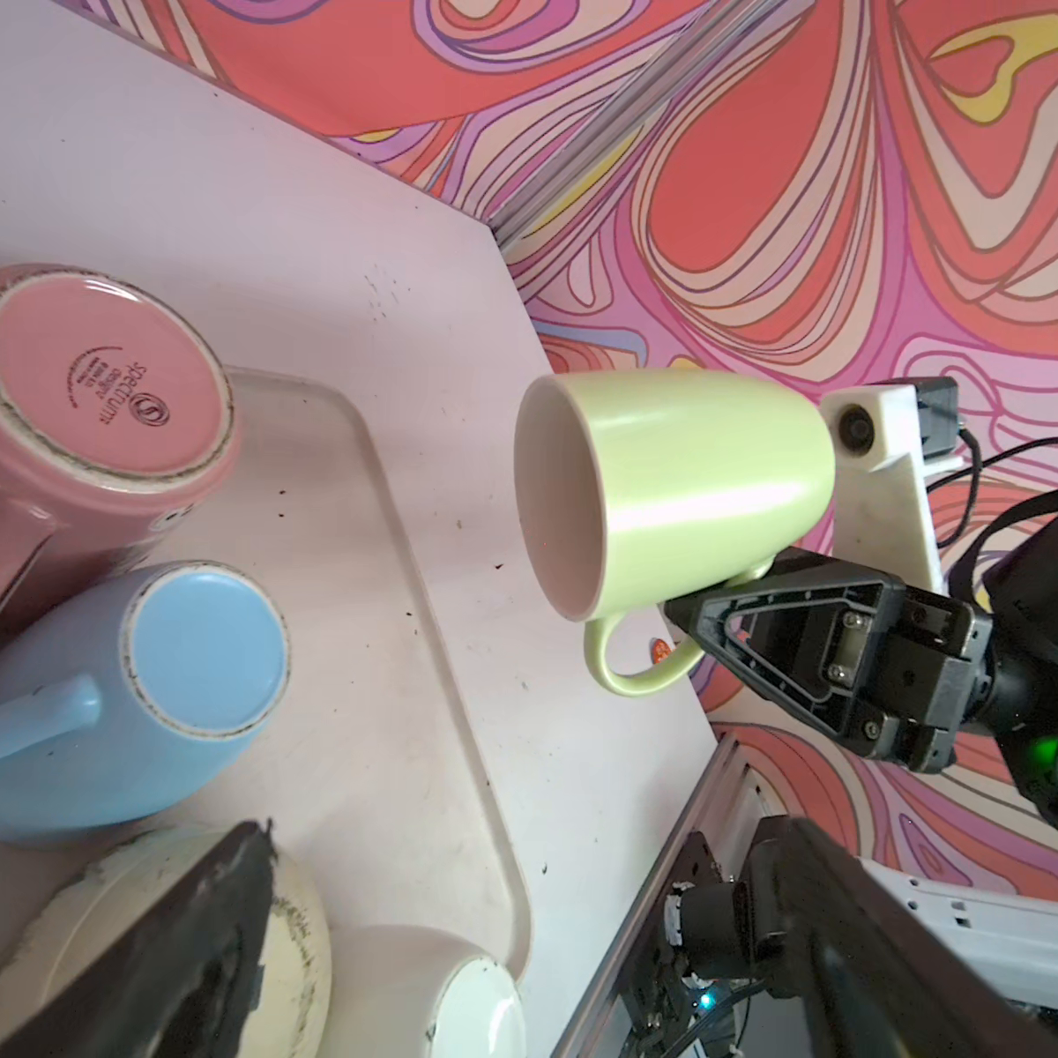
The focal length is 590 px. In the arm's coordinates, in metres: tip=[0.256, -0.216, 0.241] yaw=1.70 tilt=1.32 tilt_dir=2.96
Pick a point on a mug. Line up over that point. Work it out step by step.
Mug: pixel (697, 486)
Spot straight below the gripper: (19, 978)
Error right in the picture: about 0.066 m
Error up in the picture: about 0.110 m
Picture right, in the arm's axes = (cos(yaw), sin(yaw)) = (cos(1.70), sin(1.70)) = (-0.129, 0.992)
Picture up, in the arm's axes = (-sin(yaw), cos(yaw)) = (-0.992, -0.129)
Move = error right * picture right + error up * picture up = 0.066 * (-0.129, 0.992) + 0.110 * (-0.992, -0.129) = (-0.118, 0.051) m
New position = tip + move = (0.256, -0.216) + (-0.118, 0.051) = (0.138, -0.165) m
Length of the move = sqrt((-0.118)^2 + 0.051^2) = 0.129 m
Lined up before moving (within 0.02 m)? 0.129 >= 0.02, so no
